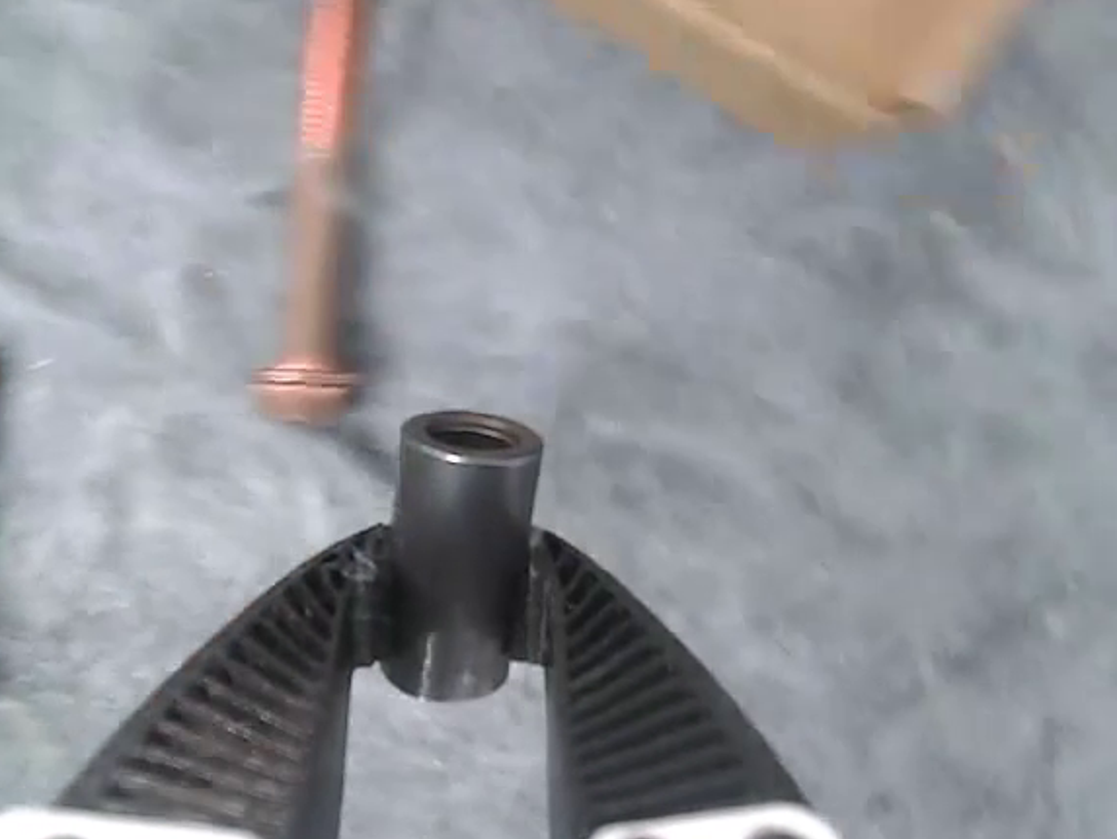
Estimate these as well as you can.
How wide is the black sleeve located at column 462, row 510, for grasping purposes? Answer in a sentence.
A grasp on the black sleeve located at column 462, row 510 requires a jaw opening of about 0.7 inches.
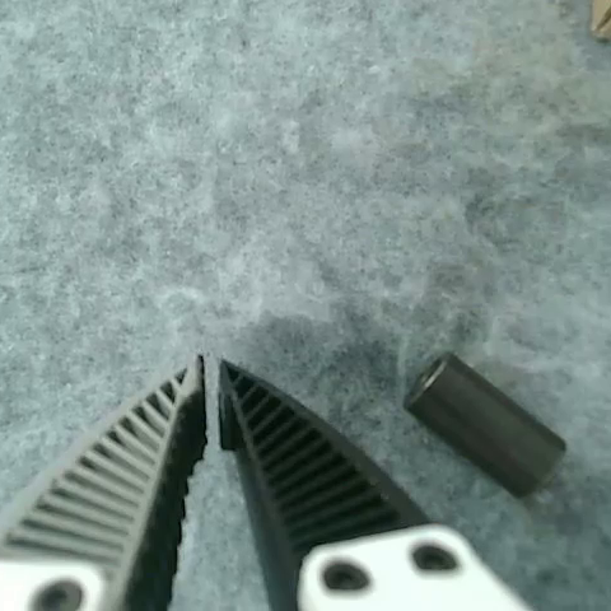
How wide is the lone sleeve located at column 485, row 425, for grasping purposes? Answer in a sentence.
A grasp on the lone sleeve located at column 485, row 425 requires a jaw opening of about 0.6 inches.
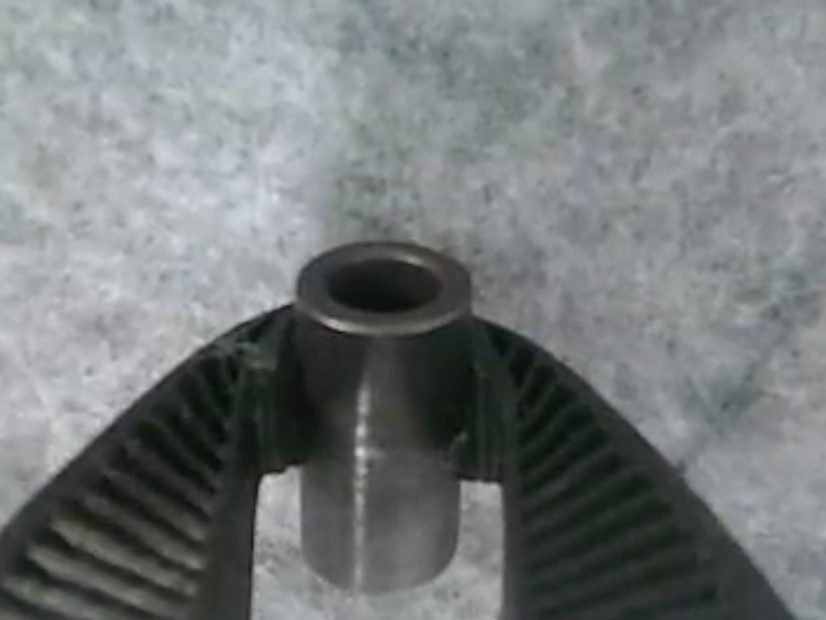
How wide is the sleeve located at column 378, row 445, for grasping purposes? Answer in a sentence.
A grasp on the sleeve located at column 378, row 445 requires a jaw opening of about 0.7 inches.
